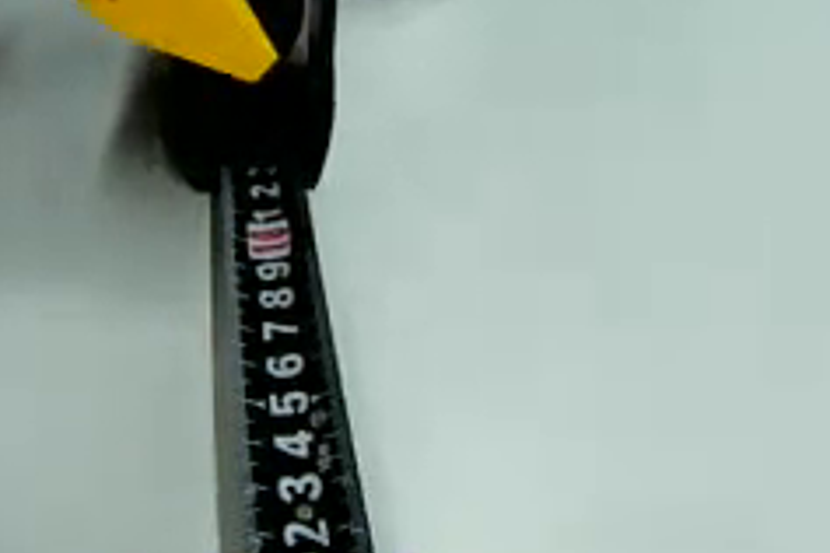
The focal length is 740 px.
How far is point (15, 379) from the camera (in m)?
0.170
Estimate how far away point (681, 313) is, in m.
0.192
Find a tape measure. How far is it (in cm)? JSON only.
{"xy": [302, 526], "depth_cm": 12.5}
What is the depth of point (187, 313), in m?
0.189
